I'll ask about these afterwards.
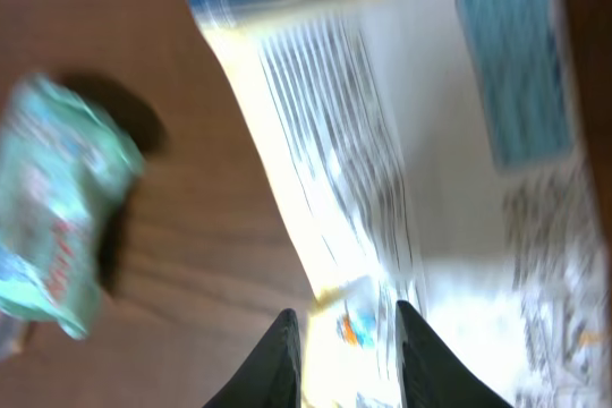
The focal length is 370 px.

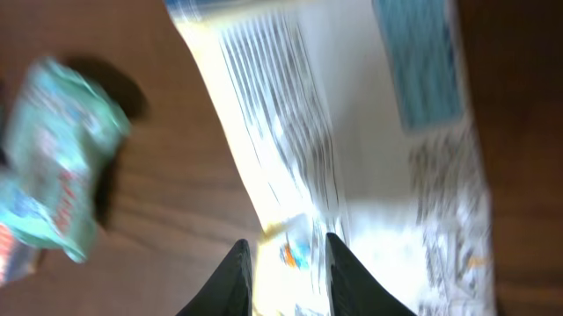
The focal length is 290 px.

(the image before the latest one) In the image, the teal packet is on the left.
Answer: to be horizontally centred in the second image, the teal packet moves right.
